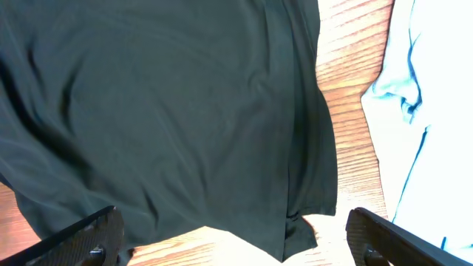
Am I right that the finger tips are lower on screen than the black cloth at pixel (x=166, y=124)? Yes
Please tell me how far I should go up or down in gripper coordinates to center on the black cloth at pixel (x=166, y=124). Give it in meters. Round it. Down 0.05 metres
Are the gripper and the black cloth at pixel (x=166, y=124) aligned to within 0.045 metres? No
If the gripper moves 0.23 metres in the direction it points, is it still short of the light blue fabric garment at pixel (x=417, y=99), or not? No
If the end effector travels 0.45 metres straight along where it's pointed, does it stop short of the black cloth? No
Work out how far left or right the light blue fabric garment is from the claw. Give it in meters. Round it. Right 0.16 metres
